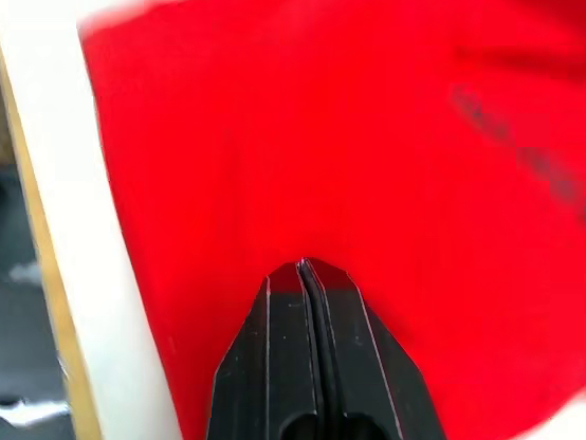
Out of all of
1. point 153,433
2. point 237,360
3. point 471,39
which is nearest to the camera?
point 237,360

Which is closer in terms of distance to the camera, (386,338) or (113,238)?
(386,338)

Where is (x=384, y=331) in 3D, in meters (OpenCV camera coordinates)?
(0.015, 0.018, 0.067)

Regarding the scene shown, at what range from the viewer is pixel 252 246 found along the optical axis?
0.10 meters

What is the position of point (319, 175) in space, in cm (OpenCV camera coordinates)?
(0.7, -1.2, 11.4)

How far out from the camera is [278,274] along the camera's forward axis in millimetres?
84

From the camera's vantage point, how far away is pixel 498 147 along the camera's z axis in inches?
4.55

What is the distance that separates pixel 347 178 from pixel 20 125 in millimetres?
144

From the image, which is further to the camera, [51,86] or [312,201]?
[51,86]

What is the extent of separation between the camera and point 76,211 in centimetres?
13.6

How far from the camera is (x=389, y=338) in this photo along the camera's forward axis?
0.07m

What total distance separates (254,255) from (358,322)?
0.04 m

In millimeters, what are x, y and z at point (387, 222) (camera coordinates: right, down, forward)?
(24, 1, 106)

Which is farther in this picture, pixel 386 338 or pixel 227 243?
pixel 227 243

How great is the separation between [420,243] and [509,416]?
4.1 cm

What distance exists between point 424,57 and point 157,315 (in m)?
0.11

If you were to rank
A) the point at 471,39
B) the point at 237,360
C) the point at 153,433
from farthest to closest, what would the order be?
the point at 471,39
the point at 153,433
the point at 237,360

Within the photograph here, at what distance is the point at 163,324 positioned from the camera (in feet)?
0.34

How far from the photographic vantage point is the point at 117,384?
0.10 m

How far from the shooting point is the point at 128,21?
0.535 ft

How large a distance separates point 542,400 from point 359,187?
6.2cm

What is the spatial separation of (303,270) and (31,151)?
0.14 m

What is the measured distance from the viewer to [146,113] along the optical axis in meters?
0.14
